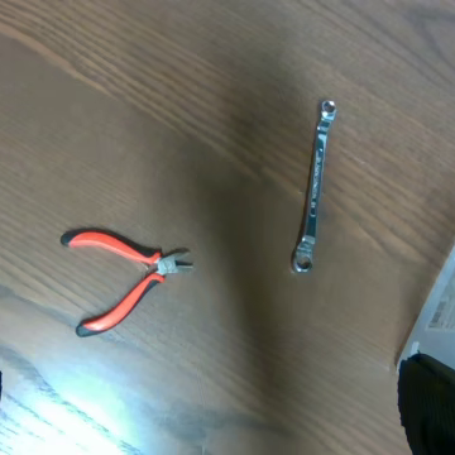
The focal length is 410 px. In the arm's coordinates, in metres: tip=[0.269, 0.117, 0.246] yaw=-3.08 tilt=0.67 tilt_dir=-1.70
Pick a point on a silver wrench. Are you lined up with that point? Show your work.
Silver wrench: at (302, 254)
Spot straight below the gripper: (153, 328)
Offset right in the picture ≈ 0.132 m
Offset up in the picture ≈ 0.065 m
Picture right, in the arm's axes = (cos(yaw), sin(yaw)) = (cos(-3.08), sin(-3.08)) = (-0.998, -0.062)
Picture up, in the arm's axes = (-sin(yaw), cos(yaw)) = (0.062, -0.998)
Move = offset right · picture right + offset up · picture up = 0.132 · (-0.998, -0.062) + 0.065 · (0.062, -0.998) = (-0.128, -0.073) m
Goal = tip + move = (0.269, 0.117) + (-0.128, -0.073) = (0.141, 0.044) m
Length of the move = √((-0.128)² + (-0.073)²) = 0.147 m
Lined up (within 0.02 m)? 0.147 ≥ 0.02, so no
